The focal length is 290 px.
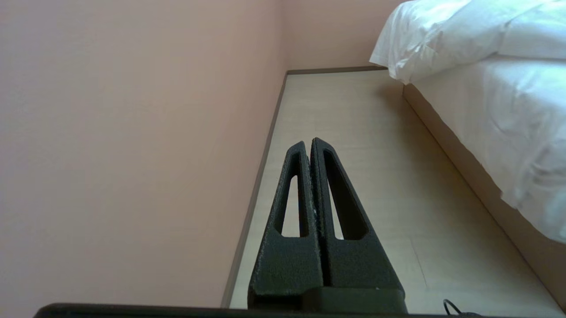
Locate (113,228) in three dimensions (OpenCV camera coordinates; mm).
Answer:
(-232, 88, 387)

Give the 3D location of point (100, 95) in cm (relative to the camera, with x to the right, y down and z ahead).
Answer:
(-23.7, -8.7, 36.6)

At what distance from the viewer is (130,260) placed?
41.9 cm

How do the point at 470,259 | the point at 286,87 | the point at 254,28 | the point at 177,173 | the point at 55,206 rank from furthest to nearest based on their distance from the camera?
the point at 286,87 > the point at 254,28 > the point at 470,259 > the point at 177,173 > the point at 55,206

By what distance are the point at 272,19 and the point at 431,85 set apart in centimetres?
112.8

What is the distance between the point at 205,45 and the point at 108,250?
538mm

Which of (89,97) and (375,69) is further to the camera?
(375,69)

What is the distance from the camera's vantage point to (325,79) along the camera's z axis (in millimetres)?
2553

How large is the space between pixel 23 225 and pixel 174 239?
29.7 centimetres

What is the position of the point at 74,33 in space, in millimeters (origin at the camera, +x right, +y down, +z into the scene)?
(-243, -149, 328)

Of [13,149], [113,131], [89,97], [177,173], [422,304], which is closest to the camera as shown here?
[13,149]

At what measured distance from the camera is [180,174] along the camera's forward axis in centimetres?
57.9

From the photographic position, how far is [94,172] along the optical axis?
0.36 m

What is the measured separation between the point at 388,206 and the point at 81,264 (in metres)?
1.02

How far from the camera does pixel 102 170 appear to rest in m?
0.37

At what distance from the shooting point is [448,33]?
0.81 m

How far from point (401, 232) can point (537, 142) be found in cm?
54.1

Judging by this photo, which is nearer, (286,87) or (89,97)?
(89,97)

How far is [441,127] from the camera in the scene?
1.42 m

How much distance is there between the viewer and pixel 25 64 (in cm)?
27.2

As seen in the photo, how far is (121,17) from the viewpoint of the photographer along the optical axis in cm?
41.0

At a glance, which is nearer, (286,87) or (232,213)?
(232,213)

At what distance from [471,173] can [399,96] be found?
1064mm
